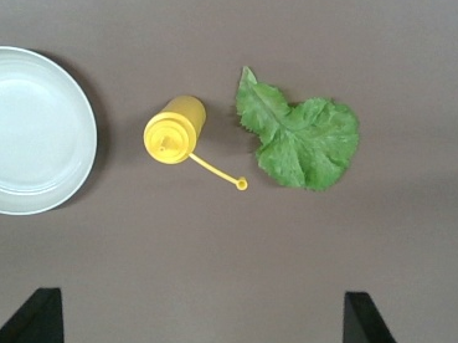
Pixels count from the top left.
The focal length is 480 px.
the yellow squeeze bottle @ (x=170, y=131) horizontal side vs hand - Left.
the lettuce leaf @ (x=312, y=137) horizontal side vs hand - Right.
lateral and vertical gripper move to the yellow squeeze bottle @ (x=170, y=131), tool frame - Left: 4.6 cm; up: 2.7 cm.
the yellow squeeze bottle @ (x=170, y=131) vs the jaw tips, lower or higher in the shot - Higher.
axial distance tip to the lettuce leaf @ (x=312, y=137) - 39.5 cm.
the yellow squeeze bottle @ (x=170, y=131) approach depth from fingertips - 26.0 cm.
